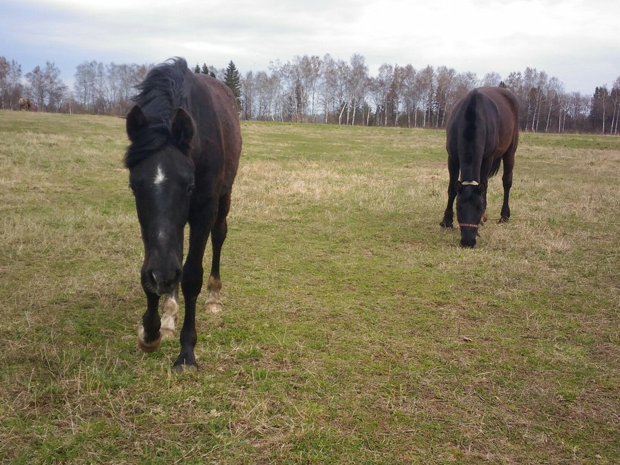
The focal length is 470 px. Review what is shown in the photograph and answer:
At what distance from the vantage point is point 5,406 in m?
3.39

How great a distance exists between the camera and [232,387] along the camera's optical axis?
387 centimetres

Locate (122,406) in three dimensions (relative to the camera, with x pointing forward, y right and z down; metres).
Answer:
(3.49, -1.39, 1.29)

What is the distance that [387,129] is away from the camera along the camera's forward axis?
188ft

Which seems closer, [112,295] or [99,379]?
[99,379]

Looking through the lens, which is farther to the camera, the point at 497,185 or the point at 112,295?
the point at 497,185

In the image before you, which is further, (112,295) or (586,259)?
(586,259)

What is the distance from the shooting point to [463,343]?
4.90 metres

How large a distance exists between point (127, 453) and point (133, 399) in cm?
65

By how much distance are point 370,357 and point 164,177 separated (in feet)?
8.34

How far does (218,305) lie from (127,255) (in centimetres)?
284

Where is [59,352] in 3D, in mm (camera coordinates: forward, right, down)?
(4274, -2282, 1098)

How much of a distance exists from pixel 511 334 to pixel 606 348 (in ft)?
2.93

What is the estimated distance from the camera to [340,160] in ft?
81.0

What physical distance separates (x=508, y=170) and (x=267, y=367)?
371 inches

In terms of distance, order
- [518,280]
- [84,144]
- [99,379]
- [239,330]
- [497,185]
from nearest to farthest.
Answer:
[99,379]
[239,330]
[518,280]
[497,185]
[84,144]

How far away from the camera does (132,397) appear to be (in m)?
3.64

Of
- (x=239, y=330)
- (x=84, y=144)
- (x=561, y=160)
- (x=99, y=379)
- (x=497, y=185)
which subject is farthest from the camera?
(x=561, y=160)

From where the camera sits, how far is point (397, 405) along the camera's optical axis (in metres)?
3.72

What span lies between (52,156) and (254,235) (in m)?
12.2

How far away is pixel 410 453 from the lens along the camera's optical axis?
3161 mm

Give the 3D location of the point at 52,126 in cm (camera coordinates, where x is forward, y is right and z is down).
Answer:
(3259, -1798, -738)

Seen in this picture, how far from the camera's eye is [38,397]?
357cm
